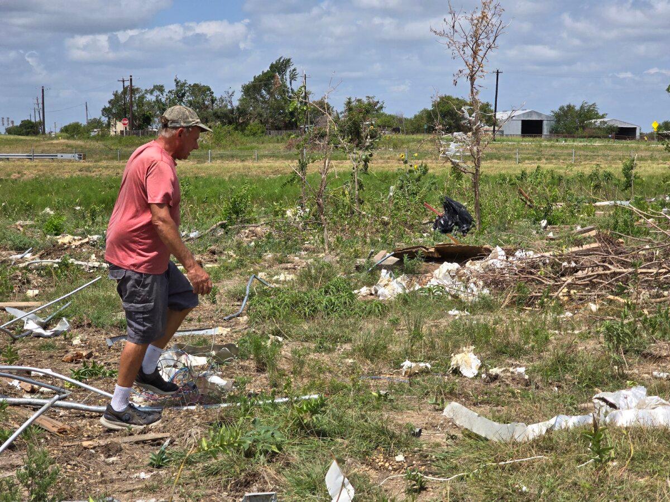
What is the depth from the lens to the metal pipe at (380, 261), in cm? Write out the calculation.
Edges: (366, 271), (393, 252)
True span parallel to the image plane ≈ 38.9 cm
Apparent span = √((393 - 366)² + (271 - 252)²) = 33 px
Focal length ≈ 670 px
Distance from the camera = focal length · true span / apparent span = 670 · 38.9 / 33 = 789.8 cm
